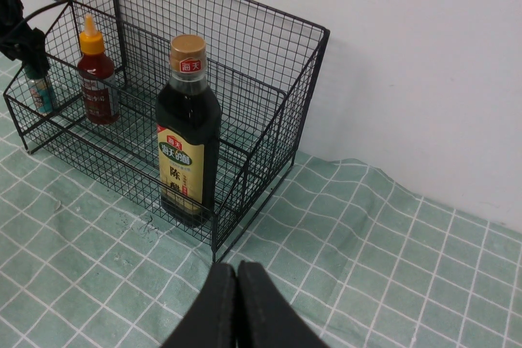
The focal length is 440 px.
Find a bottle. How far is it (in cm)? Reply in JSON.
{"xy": [187, 110], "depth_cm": 44.5}
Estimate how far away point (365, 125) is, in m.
0.648
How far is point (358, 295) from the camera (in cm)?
56.0
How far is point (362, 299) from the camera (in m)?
0.556
